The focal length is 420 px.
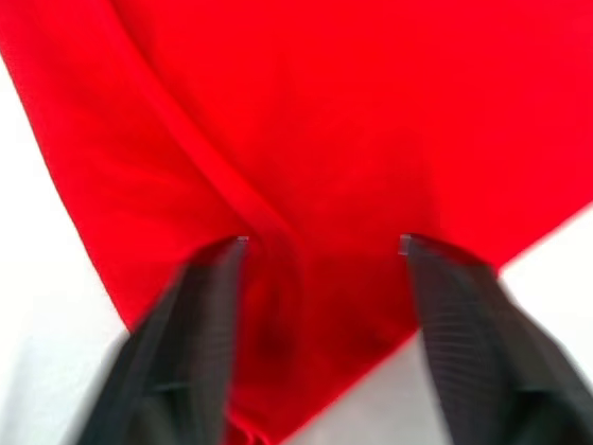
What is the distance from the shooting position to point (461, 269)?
7.4 cm

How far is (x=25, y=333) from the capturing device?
0.12m

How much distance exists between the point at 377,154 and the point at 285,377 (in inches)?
2.27

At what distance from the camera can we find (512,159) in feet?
0.34

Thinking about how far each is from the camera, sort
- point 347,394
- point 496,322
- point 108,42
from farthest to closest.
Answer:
point 108,42 > point 347,394 > point 496,322

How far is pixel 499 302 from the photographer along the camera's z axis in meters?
0.07

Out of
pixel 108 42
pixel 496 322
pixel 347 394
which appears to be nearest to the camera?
pixel 496 322

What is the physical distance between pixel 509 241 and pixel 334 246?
0.141ft

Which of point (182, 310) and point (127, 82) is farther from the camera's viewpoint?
point (127, 82)

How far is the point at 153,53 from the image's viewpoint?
0.12 metres

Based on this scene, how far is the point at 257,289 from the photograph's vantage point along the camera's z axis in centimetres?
9.8

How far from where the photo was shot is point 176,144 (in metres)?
0.11

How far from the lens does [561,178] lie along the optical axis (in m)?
0.10

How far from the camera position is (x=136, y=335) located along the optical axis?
6.5 cm

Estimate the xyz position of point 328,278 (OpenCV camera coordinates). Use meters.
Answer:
(0.007, 0.013, 0.097)

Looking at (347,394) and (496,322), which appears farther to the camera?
(347,394)

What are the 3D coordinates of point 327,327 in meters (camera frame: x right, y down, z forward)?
(0.007, 0.023, 0.093)

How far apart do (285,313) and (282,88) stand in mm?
60

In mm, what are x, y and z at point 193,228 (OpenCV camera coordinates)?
(-26, 1, 106)

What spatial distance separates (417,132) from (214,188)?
0.05m

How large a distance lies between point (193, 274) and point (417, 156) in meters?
0.06

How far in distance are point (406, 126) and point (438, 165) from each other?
13mm

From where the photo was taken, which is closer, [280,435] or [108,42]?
[280,435]
